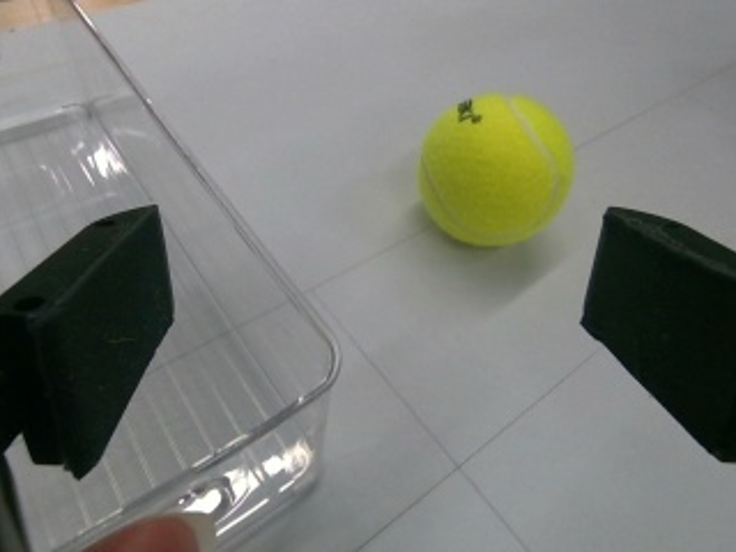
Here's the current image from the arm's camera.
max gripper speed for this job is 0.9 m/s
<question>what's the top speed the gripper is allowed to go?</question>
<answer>the gripper's top speed is 0.9 m/s.</answer>
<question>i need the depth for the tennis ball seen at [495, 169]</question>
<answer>19.6 centimetres</answer>
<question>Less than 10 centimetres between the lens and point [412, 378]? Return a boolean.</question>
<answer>false</answer>
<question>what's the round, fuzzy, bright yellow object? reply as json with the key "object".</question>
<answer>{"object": "tennis ball"}</answer>
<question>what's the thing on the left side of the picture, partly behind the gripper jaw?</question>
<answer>it's a clear plastic tray.</answer>
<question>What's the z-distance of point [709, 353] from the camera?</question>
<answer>7.4 centimetres</answer>
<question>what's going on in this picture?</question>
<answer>a gripper's two dark jaws are open over a pale surface with a yellow tennis ball and a clear plastic container, and a fingertip shows at the bottom edge.</answer>
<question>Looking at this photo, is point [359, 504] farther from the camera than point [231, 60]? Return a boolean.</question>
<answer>false</answer>
